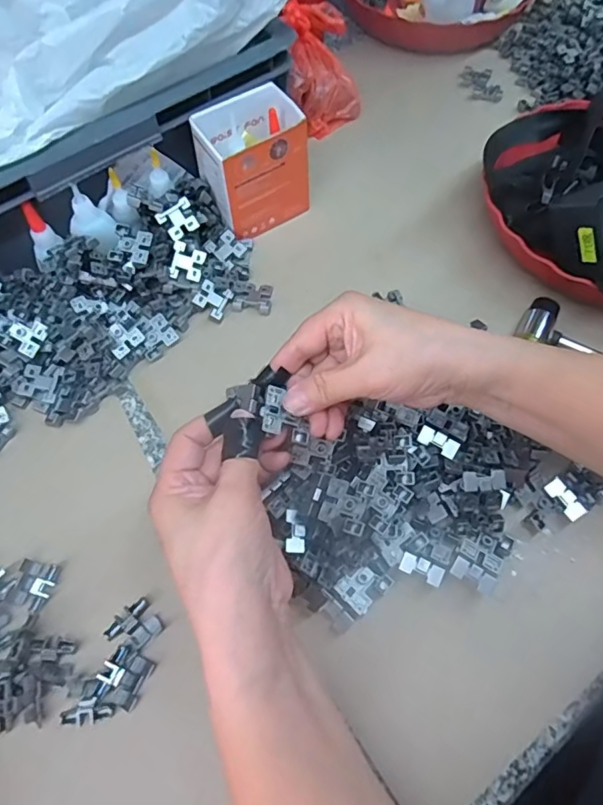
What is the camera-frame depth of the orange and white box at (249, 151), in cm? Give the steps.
Opposite edges: (230, 98), (285, 223)
Physical size parallel to the image plane ≈ 12.5 cm
Size in pixels = √((285 - 230)² + (223 - 98)²) = 137 px
Focal length ≈ 530 px
Depth = focal length · physical size / size in pixels = 530 · 12.5 / 137 = 48.4 cm
